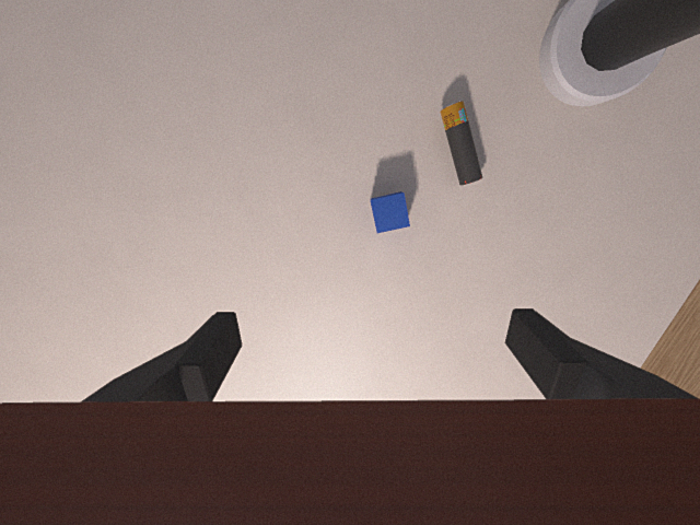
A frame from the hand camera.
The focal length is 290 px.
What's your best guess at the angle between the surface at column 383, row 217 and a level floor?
0 degrees
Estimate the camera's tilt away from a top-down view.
16 degrees
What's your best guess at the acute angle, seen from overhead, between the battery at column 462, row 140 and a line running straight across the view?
70 degrees
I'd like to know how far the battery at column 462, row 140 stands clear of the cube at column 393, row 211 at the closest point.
5.4 cm
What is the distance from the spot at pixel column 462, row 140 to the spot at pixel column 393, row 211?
8.6 cm
